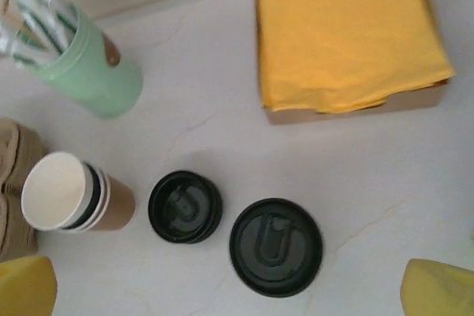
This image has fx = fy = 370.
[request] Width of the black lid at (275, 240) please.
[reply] 0.085 m.
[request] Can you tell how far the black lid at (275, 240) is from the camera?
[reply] 0.326 m.
